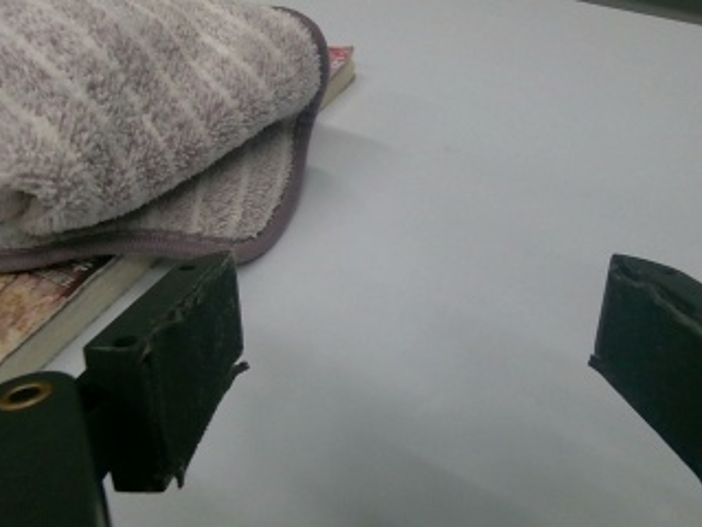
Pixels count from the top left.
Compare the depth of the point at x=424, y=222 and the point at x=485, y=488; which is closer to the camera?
The point at x=485, y=488.
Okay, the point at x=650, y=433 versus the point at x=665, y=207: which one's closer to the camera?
The point at x=650, y=433.
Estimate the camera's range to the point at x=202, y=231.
Approximately 16.8cm.
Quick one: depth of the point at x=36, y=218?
Approximately 13.3cm.
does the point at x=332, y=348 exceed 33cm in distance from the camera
No.
